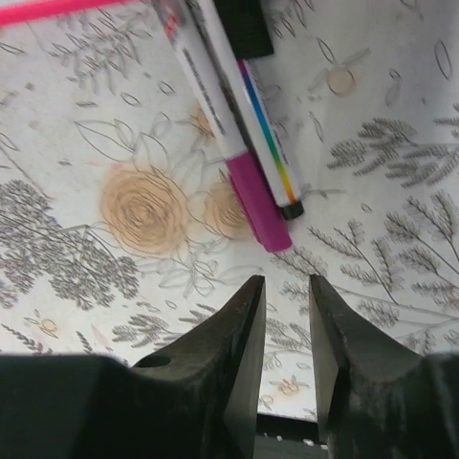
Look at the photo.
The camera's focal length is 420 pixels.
The true width of the magenta cap is 1.2 cm.
The distance of the magenta cap at (269, 227) from the marker at (247, 177) is about 2.2 cm.
The true length of the magenta cap, not its pixel size, is 4.1 cm.
The magenta cap lies at roughly 16.3 cm from the camera.
In this image, the depth of the marker at (247, 177) is roughly 15.5 cm.
